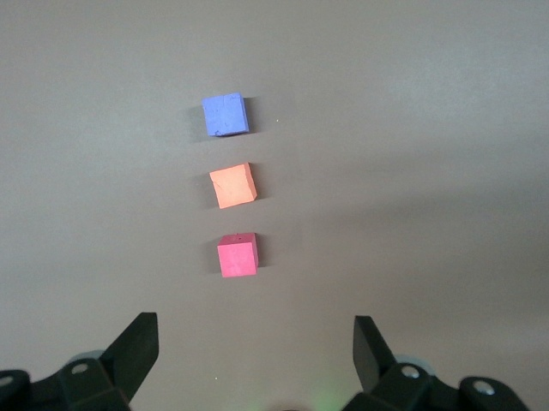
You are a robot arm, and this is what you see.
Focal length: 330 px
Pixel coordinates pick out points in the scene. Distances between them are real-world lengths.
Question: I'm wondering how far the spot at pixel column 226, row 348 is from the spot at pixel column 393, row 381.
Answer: 0.630 m.

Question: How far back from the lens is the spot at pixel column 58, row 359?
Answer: 0.679 m.

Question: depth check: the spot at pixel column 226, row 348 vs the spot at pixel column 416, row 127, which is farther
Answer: The spot at pixel column 226, row 348.

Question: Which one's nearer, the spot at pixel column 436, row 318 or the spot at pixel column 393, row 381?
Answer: The spot at pixel column 393, row 381.

